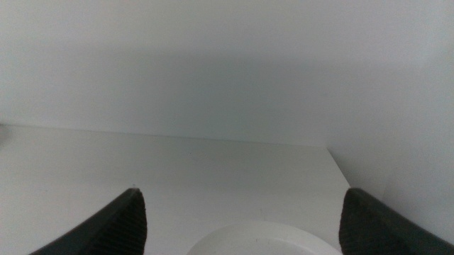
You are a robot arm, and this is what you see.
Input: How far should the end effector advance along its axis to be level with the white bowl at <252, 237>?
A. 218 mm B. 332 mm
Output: A. 218 mm
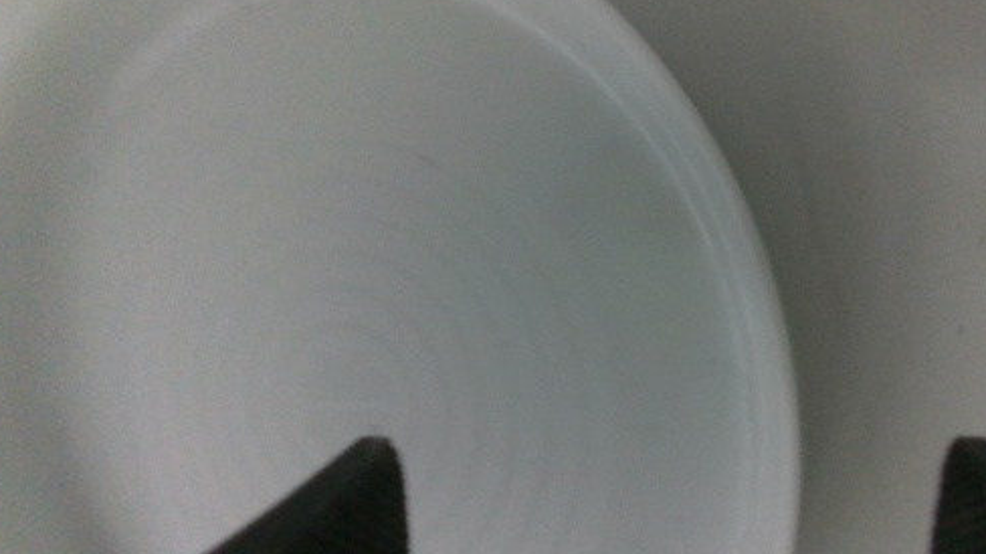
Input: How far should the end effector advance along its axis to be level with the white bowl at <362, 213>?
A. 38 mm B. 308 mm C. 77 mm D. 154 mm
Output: C. 77 mm
